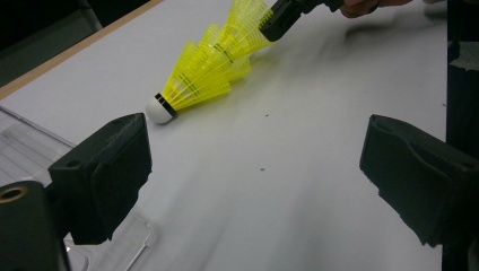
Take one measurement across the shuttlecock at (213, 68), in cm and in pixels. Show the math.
Actual size: about 5.9 cm
Edges: (189, 42), (230, 85)
Size in pixels = sqrt((230 - 189)^2 + (85 - 42)^2) = 59 px
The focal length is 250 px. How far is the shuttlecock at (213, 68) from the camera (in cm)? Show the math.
Distance = focal length * actual size / size in pixels = 250 * 5.9 / 59 = 25.0 cm
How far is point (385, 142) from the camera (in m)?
0.079
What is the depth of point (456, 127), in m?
0.195
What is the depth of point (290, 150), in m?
0.202
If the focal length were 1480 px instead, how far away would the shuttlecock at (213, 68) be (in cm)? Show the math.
Distance = focal length * actual size / size in pixels = 1480 * 5.9 / 59 = 148.0 cm
